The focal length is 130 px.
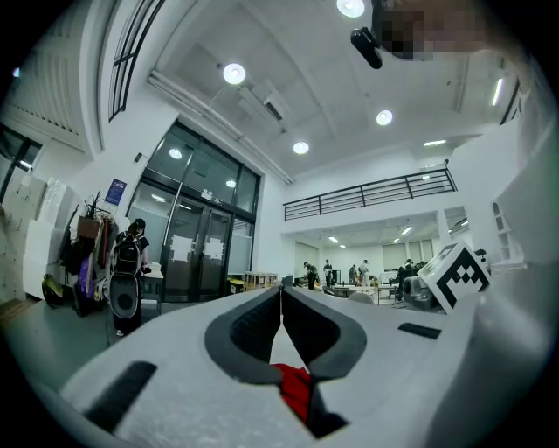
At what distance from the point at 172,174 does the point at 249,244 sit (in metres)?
3.025

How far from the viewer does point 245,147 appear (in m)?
4.043

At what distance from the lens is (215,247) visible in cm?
331.6

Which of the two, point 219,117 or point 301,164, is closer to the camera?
point 219,117

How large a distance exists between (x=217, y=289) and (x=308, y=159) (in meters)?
5.663

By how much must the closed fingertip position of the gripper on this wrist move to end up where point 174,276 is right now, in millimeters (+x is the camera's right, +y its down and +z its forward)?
(-2338, 1124, 2235)

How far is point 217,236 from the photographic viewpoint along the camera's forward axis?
3.399 m

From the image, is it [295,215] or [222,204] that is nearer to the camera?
[222,204]

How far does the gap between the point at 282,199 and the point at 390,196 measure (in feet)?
13.251

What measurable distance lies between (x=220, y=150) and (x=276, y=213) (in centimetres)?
305.6

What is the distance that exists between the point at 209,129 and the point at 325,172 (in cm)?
443.4

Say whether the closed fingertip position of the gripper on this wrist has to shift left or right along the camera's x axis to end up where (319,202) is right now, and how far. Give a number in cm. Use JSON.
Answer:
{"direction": "right", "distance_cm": 143.8}

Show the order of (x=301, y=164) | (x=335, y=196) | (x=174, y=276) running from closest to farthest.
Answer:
(x=174, y=276)
(x=335, y=196)
(x=301, y=164)

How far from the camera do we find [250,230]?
4.469 metres

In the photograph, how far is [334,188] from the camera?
4597 mm

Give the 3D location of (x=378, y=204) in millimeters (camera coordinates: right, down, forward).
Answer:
(3062, -601, 3518)

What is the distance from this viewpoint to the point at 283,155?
5.095m

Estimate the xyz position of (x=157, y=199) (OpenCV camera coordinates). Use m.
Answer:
(-2.691, -0.543, 2.274)

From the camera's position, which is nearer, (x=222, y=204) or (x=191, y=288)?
(x=191, y=288)

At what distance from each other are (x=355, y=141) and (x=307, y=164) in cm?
214.9

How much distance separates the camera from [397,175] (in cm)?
332.9

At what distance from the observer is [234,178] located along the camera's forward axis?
4.231 m

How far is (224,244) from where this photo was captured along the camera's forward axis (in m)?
3.564

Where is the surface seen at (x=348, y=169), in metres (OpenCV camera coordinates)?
(2.641, -2.079, 4.506)

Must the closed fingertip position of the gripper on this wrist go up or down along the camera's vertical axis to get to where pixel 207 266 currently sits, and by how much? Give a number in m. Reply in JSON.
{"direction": "down", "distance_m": 1.041}

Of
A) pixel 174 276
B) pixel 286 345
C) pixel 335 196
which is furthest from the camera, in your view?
pixel 335 196

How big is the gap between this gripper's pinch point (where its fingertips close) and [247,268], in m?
4.380
